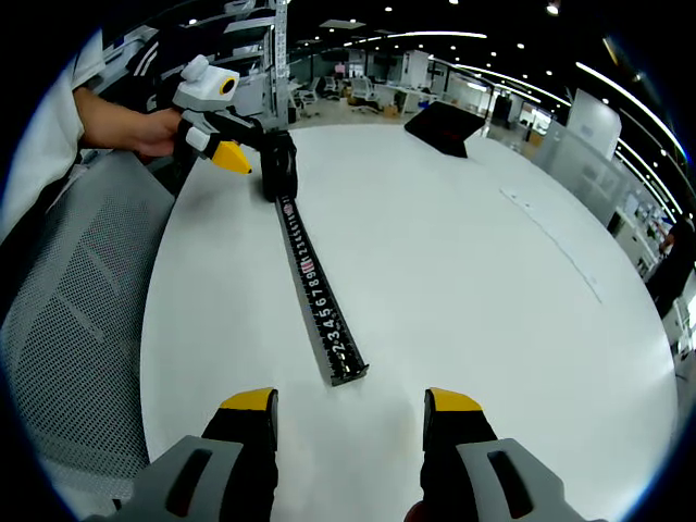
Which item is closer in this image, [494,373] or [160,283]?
[494,373]

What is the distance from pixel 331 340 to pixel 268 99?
1359 mm

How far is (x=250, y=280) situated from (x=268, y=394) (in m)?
0.130

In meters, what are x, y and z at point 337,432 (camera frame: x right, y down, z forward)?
(-0.009, 0.103, 0.126)

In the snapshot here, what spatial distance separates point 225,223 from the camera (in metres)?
0.249

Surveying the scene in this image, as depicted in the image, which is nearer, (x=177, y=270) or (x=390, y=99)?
(x=177, y=270)

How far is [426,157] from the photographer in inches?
16.26

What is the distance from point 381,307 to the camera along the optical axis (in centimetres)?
18.9

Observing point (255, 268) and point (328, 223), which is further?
point (328, 223)

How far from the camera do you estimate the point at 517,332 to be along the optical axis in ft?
0.581

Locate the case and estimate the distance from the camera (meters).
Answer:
[280, 165], 0.252 meters

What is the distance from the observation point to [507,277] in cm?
21.9

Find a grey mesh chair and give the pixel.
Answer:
[76,327]

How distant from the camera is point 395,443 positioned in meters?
0.122

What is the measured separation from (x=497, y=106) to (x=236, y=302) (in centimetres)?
638.3

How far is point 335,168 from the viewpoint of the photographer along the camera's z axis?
1.135 ft

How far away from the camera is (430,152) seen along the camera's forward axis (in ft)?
1.428

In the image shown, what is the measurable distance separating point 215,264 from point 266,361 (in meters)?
0.120

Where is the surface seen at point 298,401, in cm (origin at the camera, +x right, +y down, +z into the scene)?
(-3.6, 8.6, 13.7)
